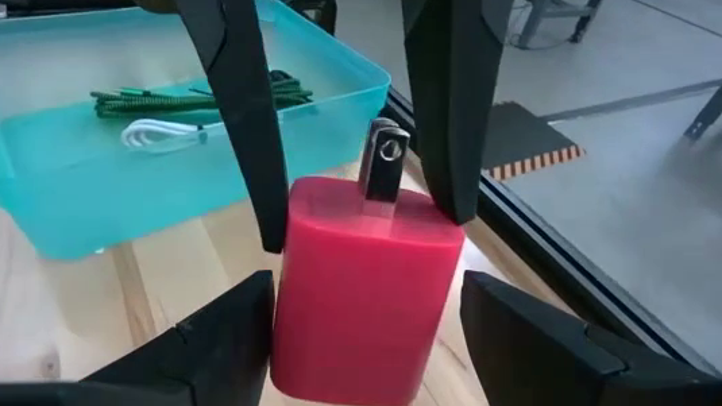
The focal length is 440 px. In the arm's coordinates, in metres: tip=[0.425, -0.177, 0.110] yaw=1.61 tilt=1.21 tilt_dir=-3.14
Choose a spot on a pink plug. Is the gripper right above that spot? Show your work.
Pink plug: at (371, 252)
Going straight down, the gripper lands at: (376, 293)
Error right in the image ≈ -0.007 m
Error up in the image ≈ -0.013 m, ignoring height (the point only appears above the landing spot because of the viewpoint)
Image right, in the arm's axes = (cos(yaw), sin(yaw)) = (cos(1.61), sin(1.61)) = (-0.039, 0.999)
Image up, in the arm's axes = (-sin(yaw), cos(yaw)) = (-0.999, -0.039)
Move = error right × image right + error up × image up = -0.007 × (-0.039, 0.999) + (-0.013) × (-0.999, -0.039) = (0.013, -0.006) m
New position = tip + move = (0.425, -0.177) + (0.013, -0.006) = (0.438, -0.183) m
Distance to move = √(0.013² + (-0.006)²) = 0.014 m
Lined up (within 0.02 m)? 0.014 < 0.02, so yes
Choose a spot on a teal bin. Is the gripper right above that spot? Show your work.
Teal bin: at (89, 193)
Going straight down, the gripper lands at: (376, 293)
Error right in the image ≈ -0.134 m
Error up in the image ≈ 0.111 m
Image right, in the arm's axes = (cos(yaw), sin(yaw)) = (cos(1.61), sin(1.61)) = (-0.039, 0.999)
Image up, in the arm's axes = (-sin(yaw), cos(yaw)) = (-0.999, -0.039)
Move = error right × image right + error up × image up = -0.134 × (-0.039, 0.999) + 0.111 × (-0.999, -0.039) = (-0.106, -0.138) m
New position = tip + move = (0.425, -0.177) + (-0.106, -0.138) = (0.319, -0.315) m
Distance to move = √((-0.106)² + (-0.138)²) = 0.174 m
Lined up (within 0.02 m)? 0.174 ≥ 0.02, so no
